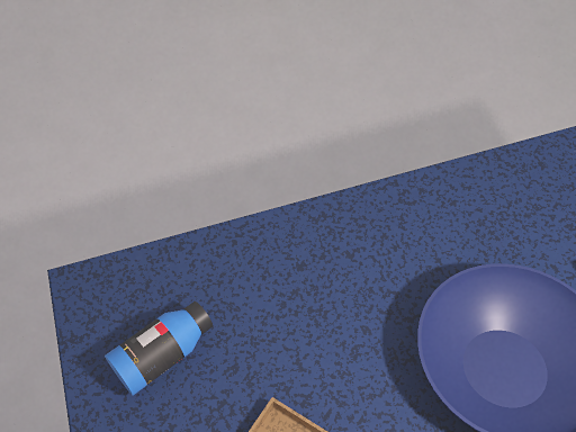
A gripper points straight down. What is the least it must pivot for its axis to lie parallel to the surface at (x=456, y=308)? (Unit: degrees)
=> 50
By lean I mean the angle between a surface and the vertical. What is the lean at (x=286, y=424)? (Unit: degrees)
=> 89
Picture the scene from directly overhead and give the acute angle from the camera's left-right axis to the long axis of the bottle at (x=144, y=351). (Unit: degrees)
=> 41
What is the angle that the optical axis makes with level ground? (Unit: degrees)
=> 54
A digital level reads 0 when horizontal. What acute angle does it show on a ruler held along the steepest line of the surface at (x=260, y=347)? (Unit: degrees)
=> 0
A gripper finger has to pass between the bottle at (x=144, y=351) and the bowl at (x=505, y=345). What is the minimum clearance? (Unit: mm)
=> 189
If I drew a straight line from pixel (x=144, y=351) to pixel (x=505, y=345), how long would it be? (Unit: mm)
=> 333
